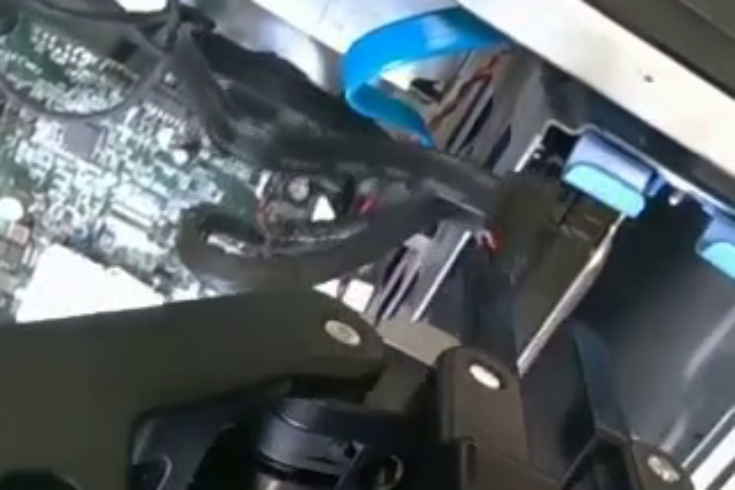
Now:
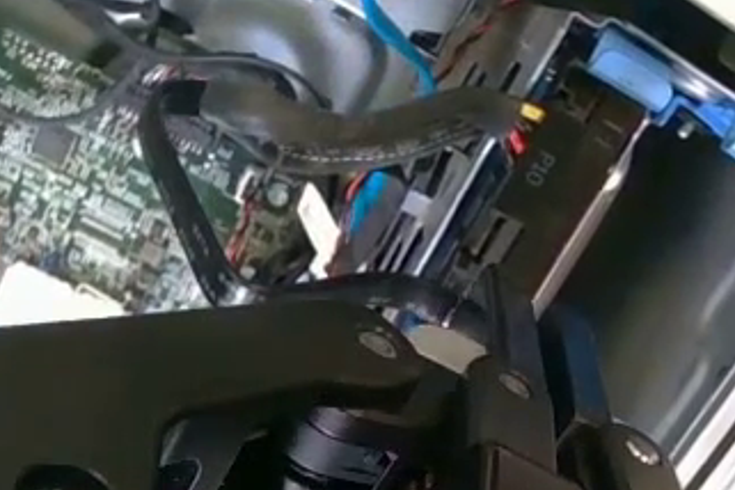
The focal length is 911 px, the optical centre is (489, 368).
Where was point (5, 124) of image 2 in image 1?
[37, 117]
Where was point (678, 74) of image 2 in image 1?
[656, 176]
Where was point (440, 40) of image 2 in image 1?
[439, 85]
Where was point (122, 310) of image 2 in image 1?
[152, 291]
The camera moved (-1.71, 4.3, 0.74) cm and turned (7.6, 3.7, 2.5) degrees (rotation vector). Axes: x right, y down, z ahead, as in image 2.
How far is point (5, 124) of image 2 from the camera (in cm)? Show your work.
Match in image 1: (37, 117)
Lens distortion: small
Without the rotation = (37, 117) rotated by (-7.6, -3.7, -2.5) degrees = (-34, 258)
Parallax in y = 258 - 124 = 134 px
Pixels from centre = 258 - 368 = -110 px
Depth = (focal length * move down - pixels from centre * move ahead) / parallax = (911 * 4.3 - (-110) * 0.74) / 134 = (3917.3 - (-81.4)) / 134 = 3998.7 / 134 = 29.8 cm
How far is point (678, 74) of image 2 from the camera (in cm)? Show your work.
Match in image 1: (656, 176)
Lens distortion: small
Without the rotation = (656, 176) rotated by (-7.6, -3.7, -2.5) degrees = (588, 295)
Parallax in y = 295 - 74 = 221 px
Pixels from centre = 295 - 368 = -73 px
Depth = (focal length * move down - pixels from centre * move ahead) / parallax = (911 * 4.3 - (-73) * 0.74) / 221 = (3917.3 - (-54.02)) / 221 = 3971.32 / 221 = 18.0 cm
